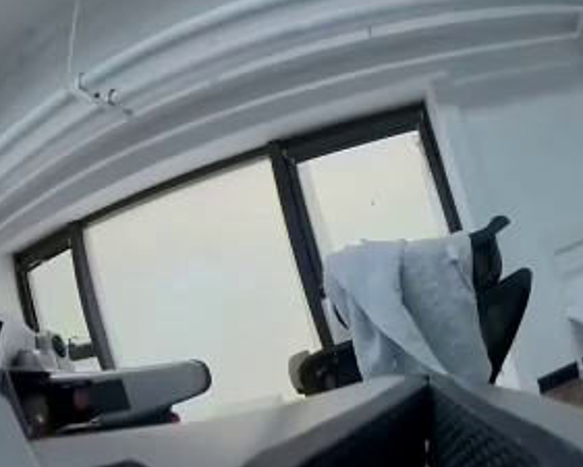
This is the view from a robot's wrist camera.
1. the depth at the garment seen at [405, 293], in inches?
I'd estimate 15.0 in.
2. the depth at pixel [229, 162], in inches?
I'd estimate 79.1 in.
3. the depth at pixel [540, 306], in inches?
I'd estimate 46.8 in.
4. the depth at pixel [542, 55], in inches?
I'd estimate 47.8 in.
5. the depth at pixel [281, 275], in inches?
I'd estimate 75.8 in.
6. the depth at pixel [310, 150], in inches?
I'd estimate 72.6 in.
